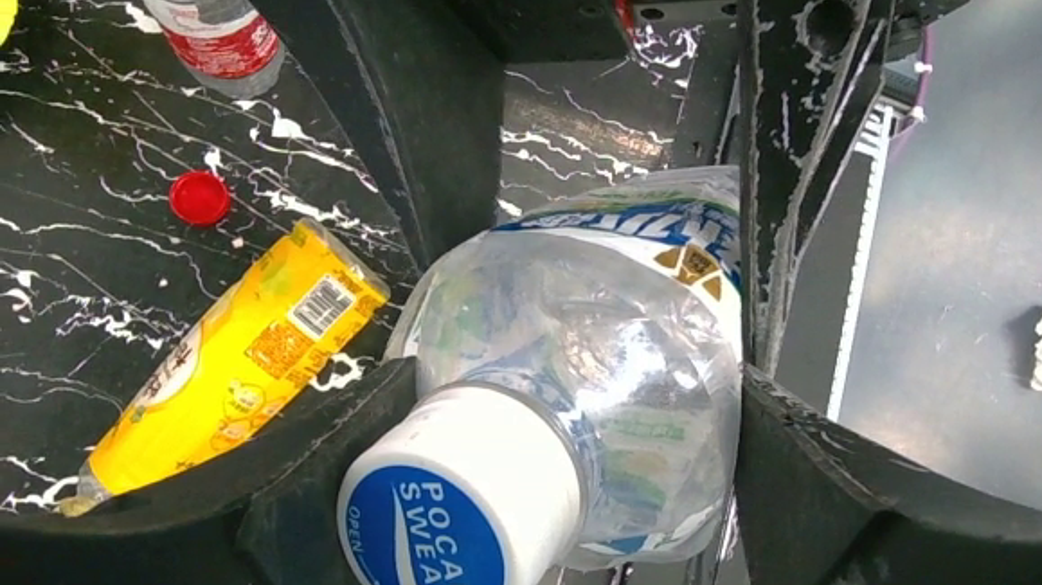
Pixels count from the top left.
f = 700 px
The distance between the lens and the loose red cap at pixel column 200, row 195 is 43.0 centimetres.
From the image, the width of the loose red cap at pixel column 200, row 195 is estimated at 3.4 centimetres.
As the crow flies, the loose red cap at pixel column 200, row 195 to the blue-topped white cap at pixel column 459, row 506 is 41.3 centimetres.
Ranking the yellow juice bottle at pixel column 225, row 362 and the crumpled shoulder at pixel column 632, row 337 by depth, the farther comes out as the yellow juice bottle.
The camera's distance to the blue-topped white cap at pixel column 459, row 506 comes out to 8.9 centimetres.
